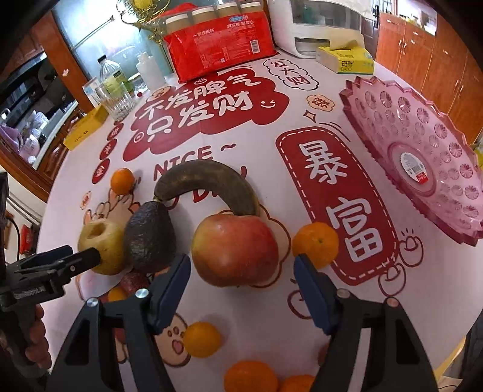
1. If the red apple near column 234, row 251 were perfectly sharp in this shot, would any blur on the red package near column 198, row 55 come from it being behind the focus or in front of the focus?
behind the focus
2. If depth keying removed only the more distant of the red package and the red apple, would the red apple stay in the picture?
yes
